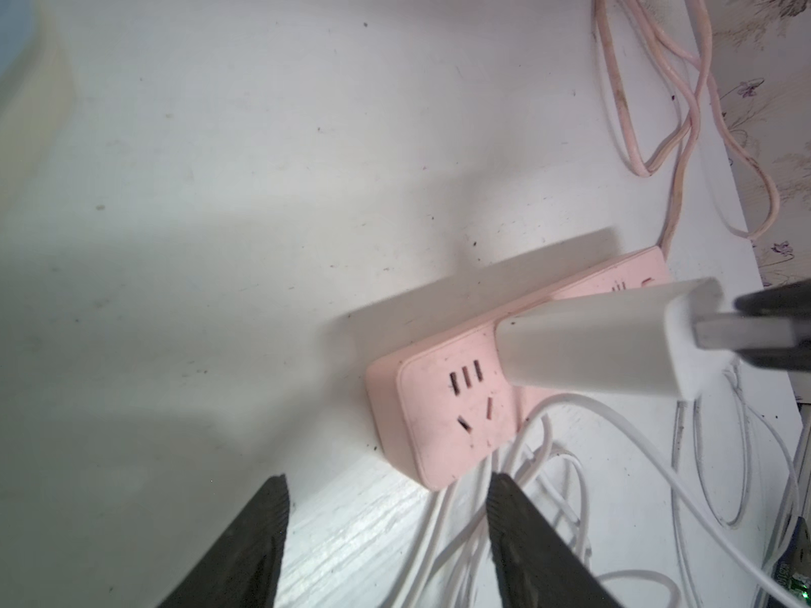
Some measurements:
left/right shift for the pink power strip located at (449, 408): right: 2.0 cm
the pink power strip located at (449, 408) distance along gripper axis: 2.9 cm
the pink power strip located at (449, 408) above/below tool axis (wrist cam): up: 0.1 cm
